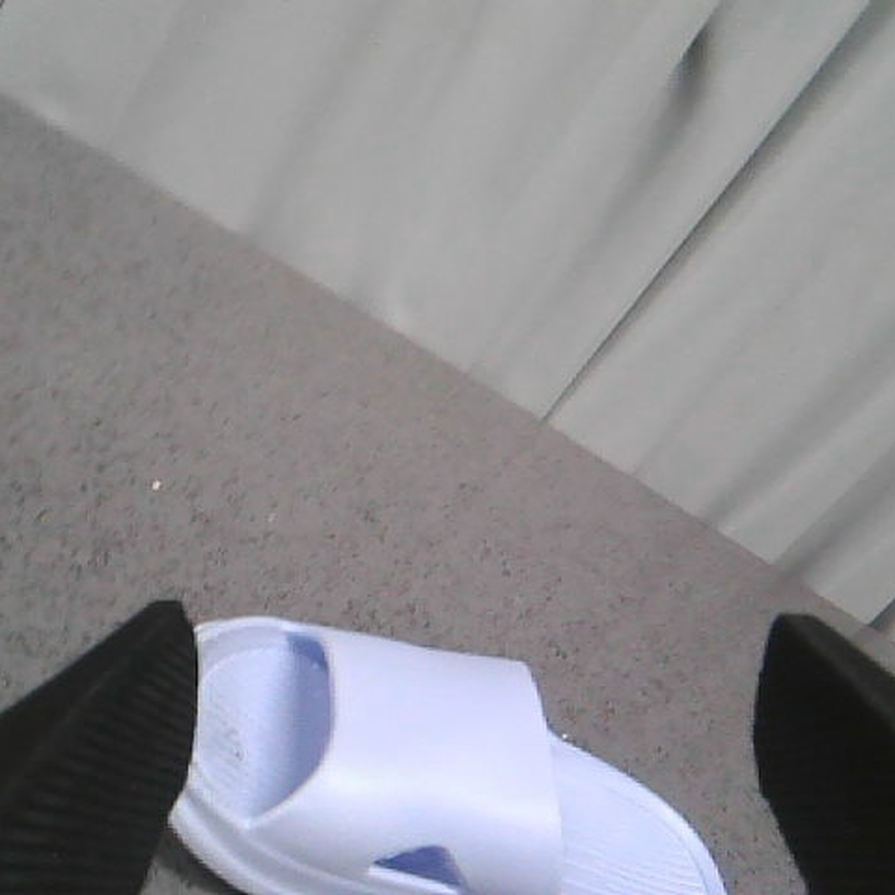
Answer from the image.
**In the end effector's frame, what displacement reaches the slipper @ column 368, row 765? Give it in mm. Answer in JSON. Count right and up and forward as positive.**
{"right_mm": -33, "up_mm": -119, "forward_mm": 118}

